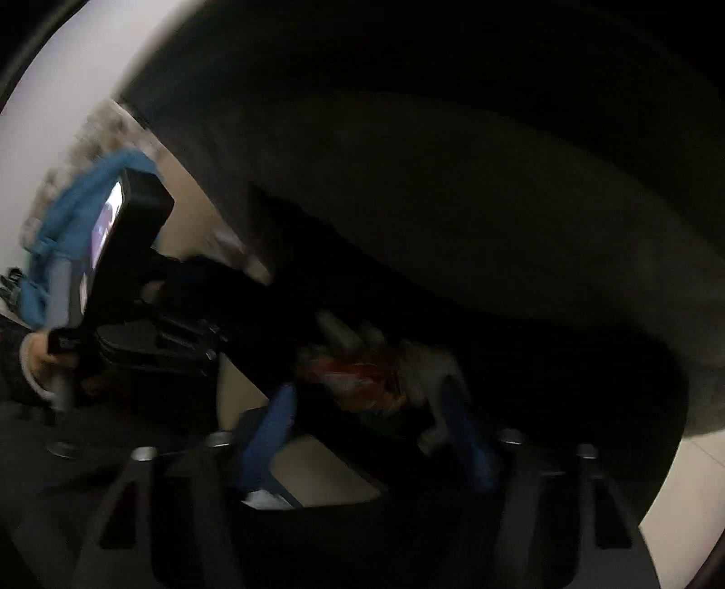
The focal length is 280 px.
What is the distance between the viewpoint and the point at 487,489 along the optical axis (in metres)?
0.068

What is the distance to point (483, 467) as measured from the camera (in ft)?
0.241

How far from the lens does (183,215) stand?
0.590 metres

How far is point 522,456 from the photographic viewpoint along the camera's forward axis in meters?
0.071
